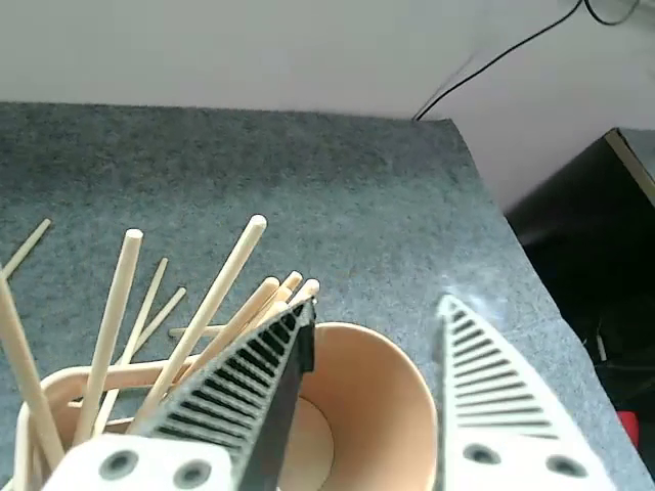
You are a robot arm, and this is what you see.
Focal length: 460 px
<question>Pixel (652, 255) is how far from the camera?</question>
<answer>120 cm.</answer>
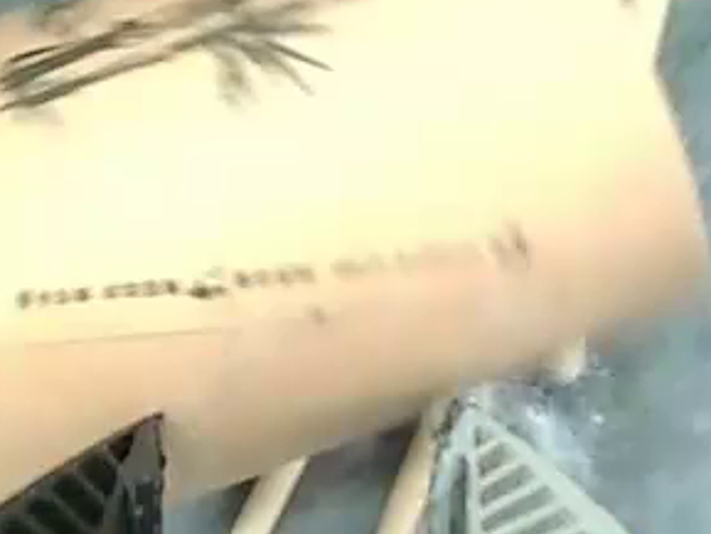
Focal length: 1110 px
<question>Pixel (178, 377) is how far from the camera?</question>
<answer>14 cm.</answer>
